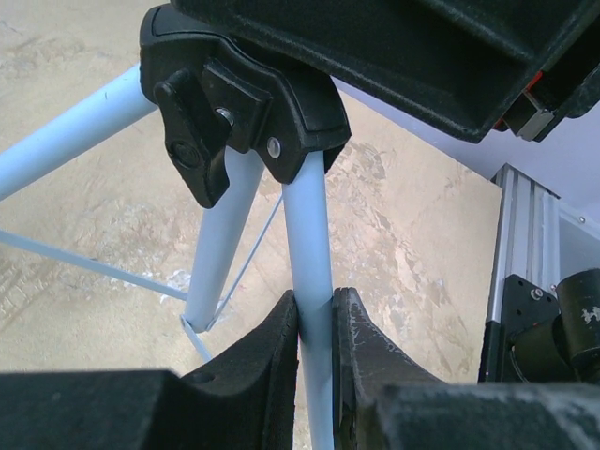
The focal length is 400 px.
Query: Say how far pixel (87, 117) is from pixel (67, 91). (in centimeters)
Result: I'd say 32.5 centimeters.
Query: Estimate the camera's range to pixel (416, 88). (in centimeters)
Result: Maybe 10.0 centimeters.
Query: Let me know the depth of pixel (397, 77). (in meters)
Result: Pixel (397, 77) sits about 0.098 meters away.
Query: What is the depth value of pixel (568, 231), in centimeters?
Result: Roughly 52.7 centimeters from the viewpoint.
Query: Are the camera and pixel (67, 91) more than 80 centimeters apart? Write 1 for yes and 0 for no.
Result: 0
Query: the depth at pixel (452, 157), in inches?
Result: Somewhere near 23.0 inches.
